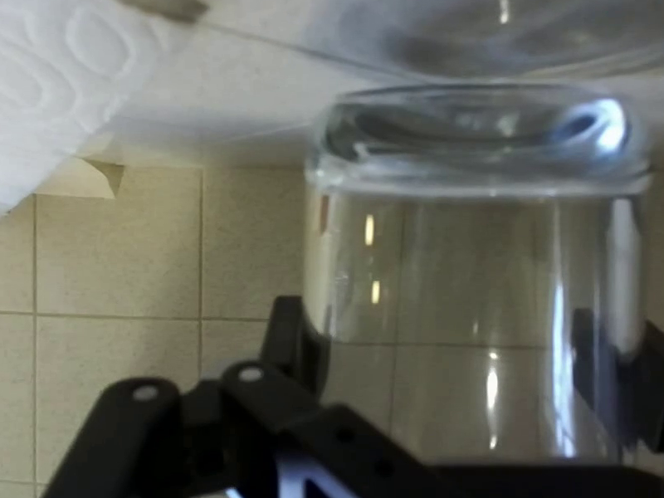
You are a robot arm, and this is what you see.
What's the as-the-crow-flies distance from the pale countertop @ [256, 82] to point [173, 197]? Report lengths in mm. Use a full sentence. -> The 3D distance between the pale countertop @ [256, 82] and point [173, 197] comes to 226 millimeters.
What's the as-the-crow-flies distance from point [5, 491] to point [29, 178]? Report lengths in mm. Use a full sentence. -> The 3D distance between point [5, 491] and point [29, 178] comes to 300 millimeters.
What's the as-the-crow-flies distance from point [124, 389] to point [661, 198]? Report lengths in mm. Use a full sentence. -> The 3D distance between point [124, 389] and point [661, 198] comes to 328 millimeters.
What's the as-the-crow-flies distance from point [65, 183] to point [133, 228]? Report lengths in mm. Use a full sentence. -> The 3D distance between point [65, 183] and point [133, 228] comes to 47 millimeters.
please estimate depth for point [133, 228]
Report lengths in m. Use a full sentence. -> Point [133, 228] is at a depth of 0.376 meters.
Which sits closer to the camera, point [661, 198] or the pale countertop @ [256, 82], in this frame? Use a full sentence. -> When point [661, 198] and the pale countertop @ [256, 82] are compared by distance to the camera, the closer is the pale countertop @ [256, 82].
